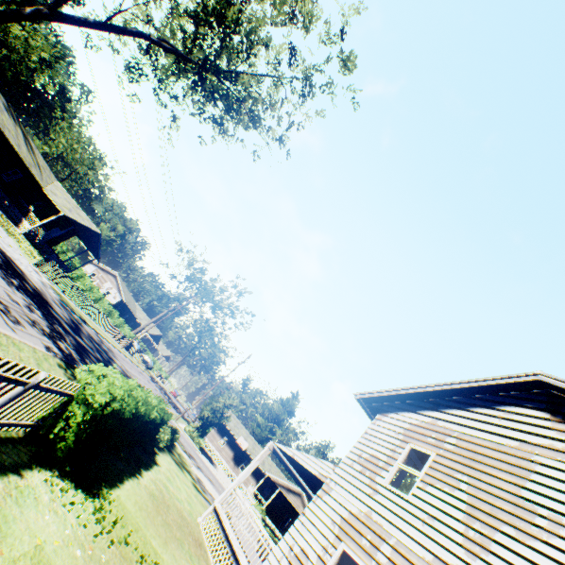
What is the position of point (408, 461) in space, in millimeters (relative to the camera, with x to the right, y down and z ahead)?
(5196, 7361, 12171)

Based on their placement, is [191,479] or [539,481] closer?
[539,481]

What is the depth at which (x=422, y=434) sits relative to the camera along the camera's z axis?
9.78m

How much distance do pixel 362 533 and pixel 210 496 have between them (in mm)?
15926

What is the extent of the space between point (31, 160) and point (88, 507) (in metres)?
40.5

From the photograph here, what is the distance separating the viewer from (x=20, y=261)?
64.6 feet

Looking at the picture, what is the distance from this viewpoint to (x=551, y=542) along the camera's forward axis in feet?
18.7

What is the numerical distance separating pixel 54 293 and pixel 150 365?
42980 millimetres

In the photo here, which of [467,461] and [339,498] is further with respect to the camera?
[339,498]

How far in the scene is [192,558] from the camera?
30.7ft

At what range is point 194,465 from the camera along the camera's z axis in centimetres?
2350

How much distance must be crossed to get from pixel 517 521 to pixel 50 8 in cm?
2629

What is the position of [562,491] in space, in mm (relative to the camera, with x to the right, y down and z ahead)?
(6017, 4495, 6264)

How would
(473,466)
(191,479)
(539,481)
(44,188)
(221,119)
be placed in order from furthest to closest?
1. (44,188)
2. (221,119)
3. (191,479)
4. (473,466)
5. (539,481)

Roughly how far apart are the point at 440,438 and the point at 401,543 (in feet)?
10.4

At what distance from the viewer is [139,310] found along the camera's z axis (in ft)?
239

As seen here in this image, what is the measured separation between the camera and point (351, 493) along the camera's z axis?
949 centimetres

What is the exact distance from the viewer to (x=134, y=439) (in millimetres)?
10536

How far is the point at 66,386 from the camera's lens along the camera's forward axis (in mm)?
6018

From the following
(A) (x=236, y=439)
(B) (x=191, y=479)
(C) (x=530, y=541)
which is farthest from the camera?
(A) (x=236, y=439)

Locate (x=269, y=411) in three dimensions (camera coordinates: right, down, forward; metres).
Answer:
(-2.56, 27.08, 63.04)

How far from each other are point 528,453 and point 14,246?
1207 inches

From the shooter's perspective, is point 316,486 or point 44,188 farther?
point 44,188
